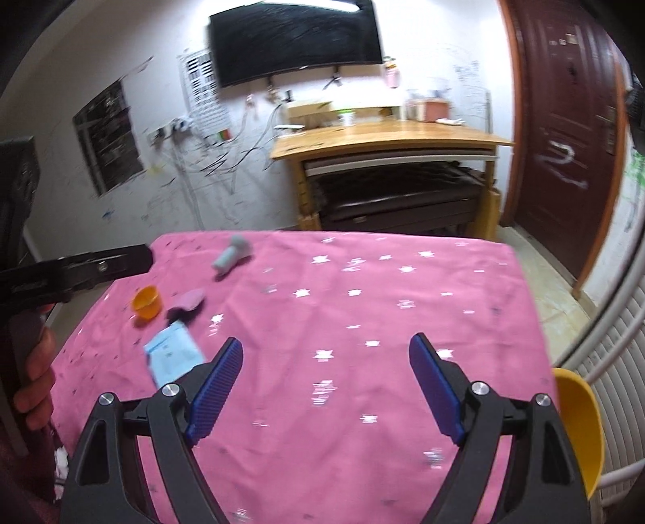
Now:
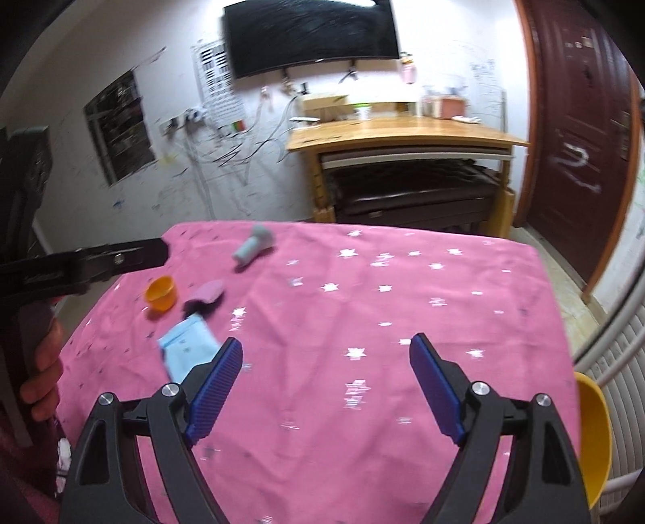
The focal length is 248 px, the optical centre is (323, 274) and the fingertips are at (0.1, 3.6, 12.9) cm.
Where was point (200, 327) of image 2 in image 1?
[182, 333]
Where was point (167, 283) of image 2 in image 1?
[152, 292]
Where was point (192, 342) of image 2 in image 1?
[174, 347]
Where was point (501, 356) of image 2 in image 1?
[471, 356]
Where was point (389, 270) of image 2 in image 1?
[360, 275]
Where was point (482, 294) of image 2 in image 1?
[452, 295]
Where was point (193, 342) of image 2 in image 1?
[175, 347]
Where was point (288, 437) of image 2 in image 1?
[260, 434]
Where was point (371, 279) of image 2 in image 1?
[342, 284]
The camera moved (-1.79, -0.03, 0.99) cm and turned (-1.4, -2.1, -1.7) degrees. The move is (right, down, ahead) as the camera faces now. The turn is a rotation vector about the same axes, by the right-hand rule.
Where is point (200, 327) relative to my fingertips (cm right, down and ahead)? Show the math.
In image 1: (182, 333)
Lens distortion: too large to triangulate
Depth by eye ≈ 20.0 cm
Right of the camera ≈ -11.1 cm
Down from the camera ≈ 4.8 cm
From the fingertips = (right, down, depth) - fingertips = (-11.1, 4.8, 20.0) - (0.1, 3.6, 12.9) = (-11.2, 1.2, 7.1) cm
Would closing now pinch that exact spot? no
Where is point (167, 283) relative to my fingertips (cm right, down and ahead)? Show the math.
In image 1: (152, 292)
Lens distortion: too large to triangulate
Depth by eye ≈ 24.6 cm
Right of the camera ≈ -18.0 cm
Down from the camera ≈ 1.0 cm
From the fingertips = (right, down, depth) - fingertips = (-18.0, 1.0, 24.6) - (0.1, 3.6, 12.9) = (-18.1, -2.6, 11.7) cm
Would closing now pinch that exact spot? no
